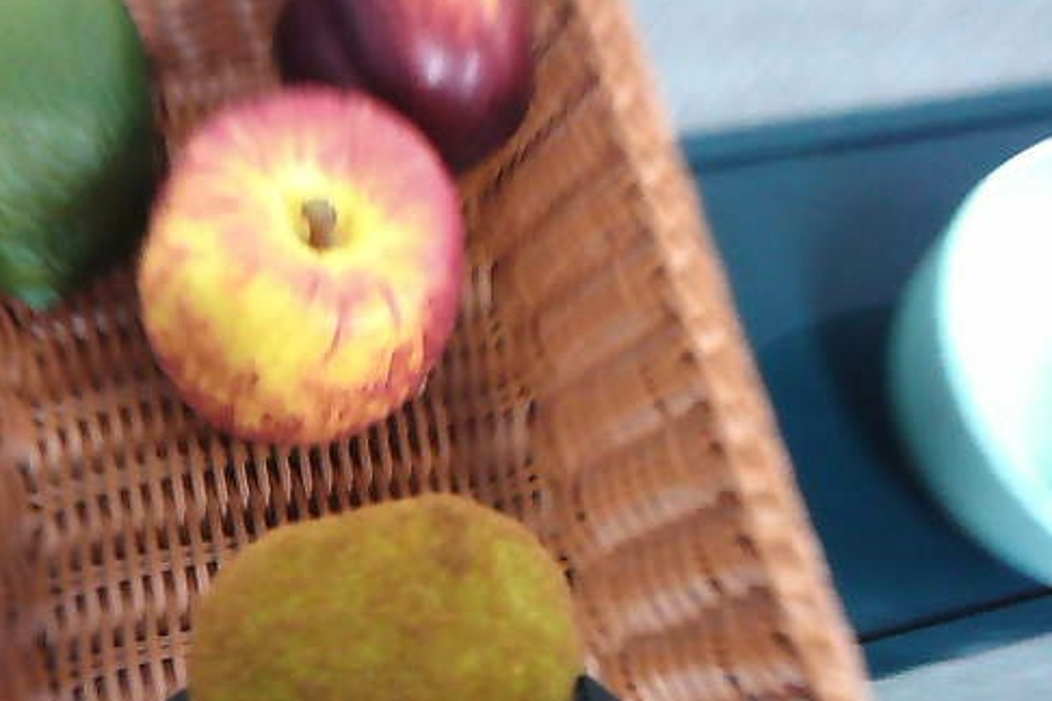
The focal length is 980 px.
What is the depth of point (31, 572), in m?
0.232
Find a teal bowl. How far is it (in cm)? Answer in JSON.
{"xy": [947, 338], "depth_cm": 23.3}
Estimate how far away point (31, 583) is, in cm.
23.1
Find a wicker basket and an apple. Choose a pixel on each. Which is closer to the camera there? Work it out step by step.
Wicker basket: at (3, 511), depth ≈ 23.0 cm
Apple: at (301, 258), depth ≈ 19.0 cm
Comparison: 19.0 < 23.0
Closer to the camera: apple
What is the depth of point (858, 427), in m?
0.278
